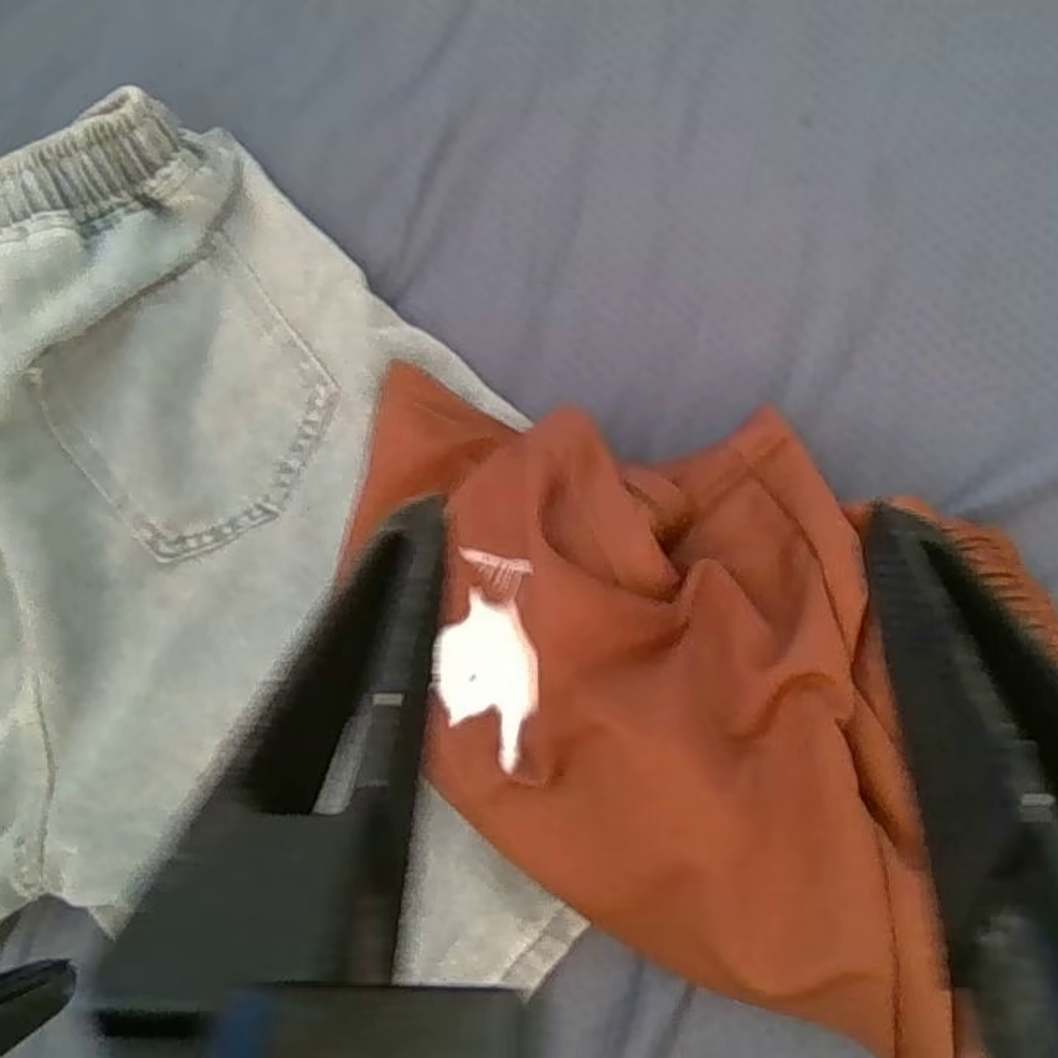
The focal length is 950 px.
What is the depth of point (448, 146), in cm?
52.9
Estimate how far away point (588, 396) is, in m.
0.493
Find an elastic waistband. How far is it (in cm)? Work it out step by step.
Pixel: (110, 163)
Edge pixels: (40, 142), (88, 223)
Apparent size = √((88 − 40)² + (223 − 142)²) = 94 px
Actual size ≈ 4.6 cm
Distance = focal length × actual size ÷ apparent size = 950 × 4.6 ÷ 94 = 46.5 cm
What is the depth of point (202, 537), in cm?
46.8
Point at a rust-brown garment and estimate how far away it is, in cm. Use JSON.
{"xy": [783, 879], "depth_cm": 33.3}
